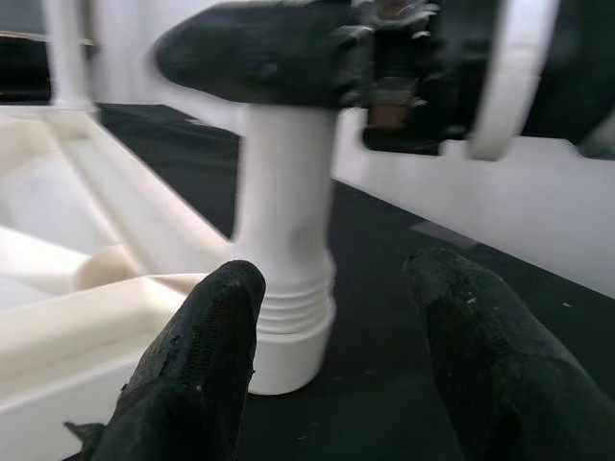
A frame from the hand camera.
**Question:** What's the camera's distance to pixel 315,422?
**Answer:** About 197 millimeters.

**Question:** What is the depth value of pixel 505,327?
**Answer:** About 64 millimeters.

**Question:** Looking at this photo, what's the depth of pixel 225,314?
**Answer:** About 75 millimeters.

**Question:** Is the distance from the camera to pixel 549,269 smaller than the distance from the camera to pixel 209,333?
**Answer:** Nope.

**Question:** Which is the more faraway one, pixel 14,45 or pixel 235,406?
**Answer:** Pixel 14,45.

**Question:** Between pixel 14,45 and pixel 549,269, what's the distance?
**Answer:** About 1113 millimeters.

